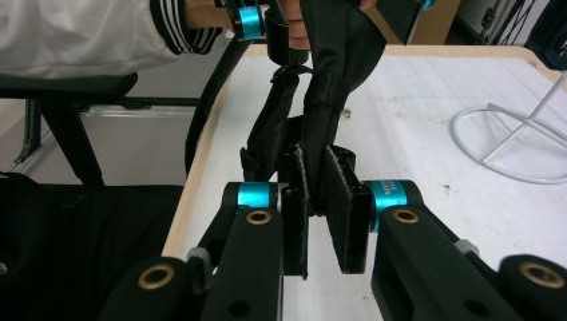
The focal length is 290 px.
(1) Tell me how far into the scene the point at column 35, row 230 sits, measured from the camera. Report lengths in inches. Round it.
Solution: 13 inches.
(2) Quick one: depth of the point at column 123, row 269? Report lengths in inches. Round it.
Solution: About 14 inches from the camera.
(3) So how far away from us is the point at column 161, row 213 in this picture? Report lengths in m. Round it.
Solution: Its depth is about 0.41 metres.
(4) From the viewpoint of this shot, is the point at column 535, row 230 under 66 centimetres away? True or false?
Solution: true
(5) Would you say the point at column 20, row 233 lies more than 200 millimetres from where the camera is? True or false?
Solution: true
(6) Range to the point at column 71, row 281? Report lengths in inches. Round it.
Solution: I'd say 14 inches.
